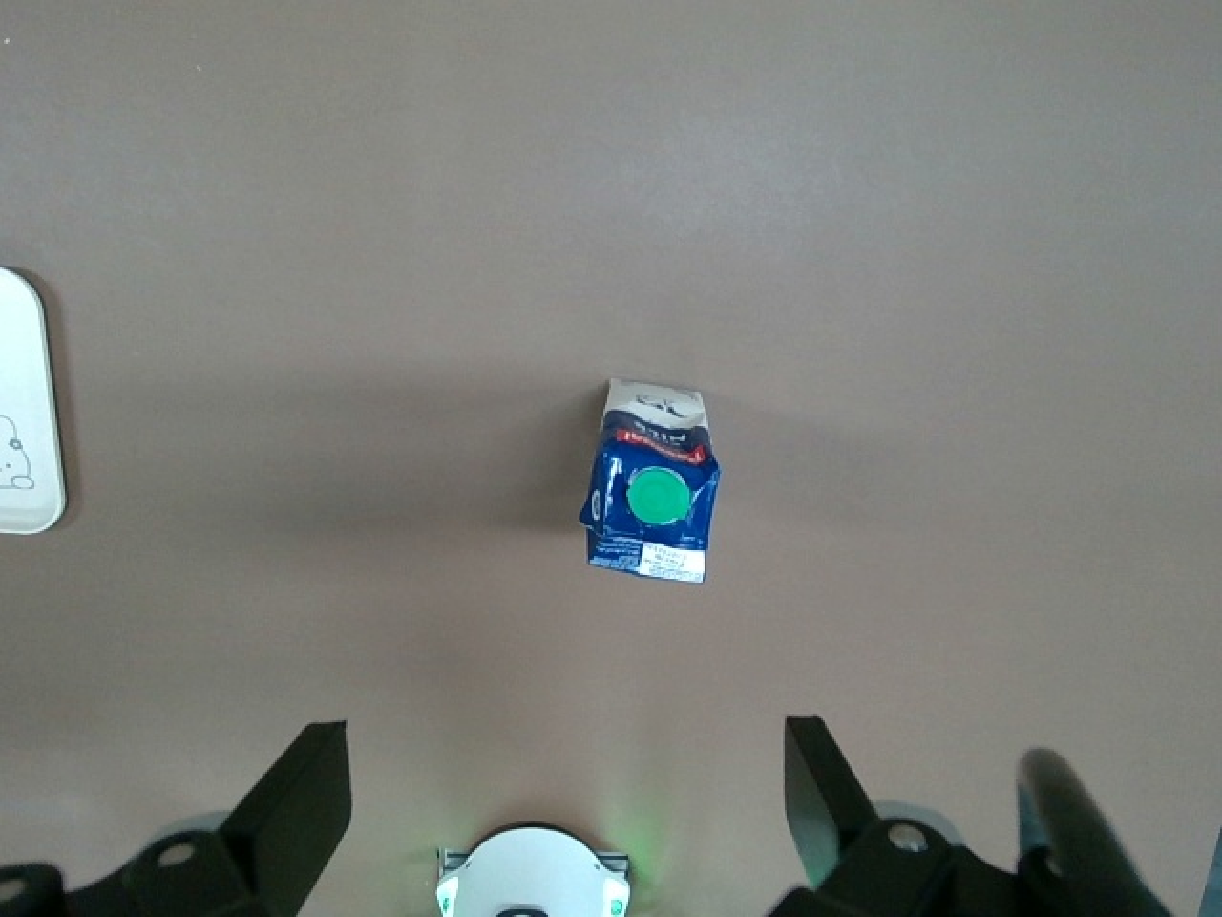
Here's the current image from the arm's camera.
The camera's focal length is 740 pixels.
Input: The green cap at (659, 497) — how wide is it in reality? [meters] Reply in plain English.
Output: It measures about 0.035 meters.
